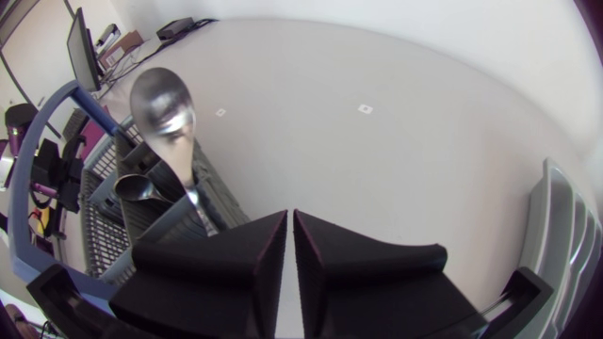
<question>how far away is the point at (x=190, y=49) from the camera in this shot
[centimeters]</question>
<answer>about 58.8 cm</answer>
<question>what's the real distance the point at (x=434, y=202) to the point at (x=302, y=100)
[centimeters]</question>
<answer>about 23.6 cm</answer>
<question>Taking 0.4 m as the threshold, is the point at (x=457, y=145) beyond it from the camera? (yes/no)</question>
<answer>no</answer>
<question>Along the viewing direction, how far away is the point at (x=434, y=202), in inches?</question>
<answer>about 7.8 in</answer>
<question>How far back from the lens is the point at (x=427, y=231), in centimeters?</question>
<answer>about 18.5 cm</answer>
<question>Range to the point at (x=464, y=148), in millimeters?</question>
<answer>about 224 mm</answer>
